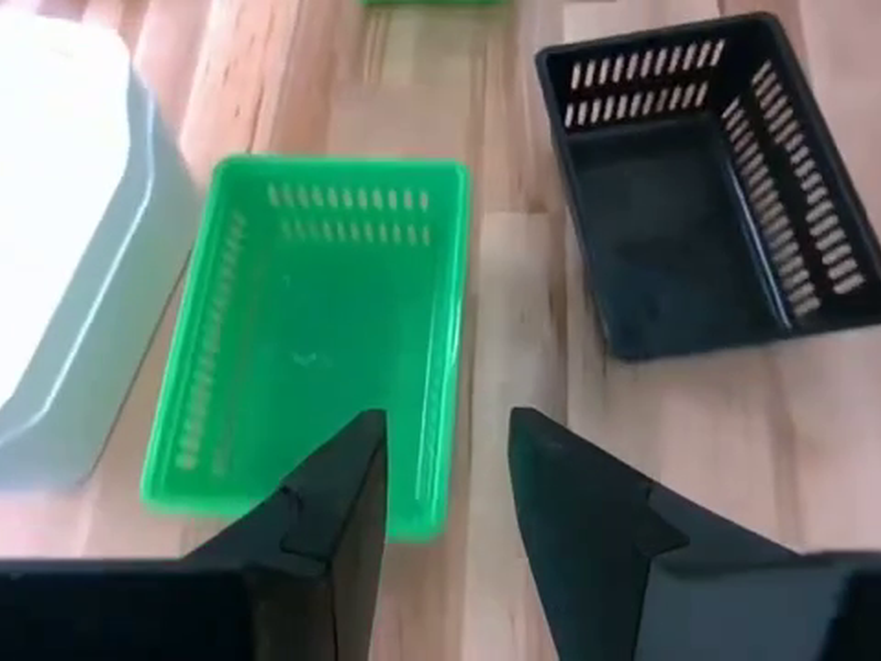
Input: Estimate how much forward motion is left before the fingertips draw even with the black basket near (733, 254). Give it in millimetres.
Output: 195mm forward.
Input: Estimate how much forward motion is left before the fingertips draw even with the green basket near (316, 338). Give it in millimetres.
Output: 183mm forward.
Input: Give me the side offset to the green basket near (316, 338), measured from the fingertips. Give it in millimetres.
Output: Probably 53mm to the left.
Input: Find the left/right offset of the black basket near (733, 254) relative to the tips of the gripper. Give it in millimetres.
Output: Roughly 155mm to the right.
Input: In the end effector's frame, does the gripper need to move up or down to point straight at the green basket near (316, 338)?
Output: Shift down.
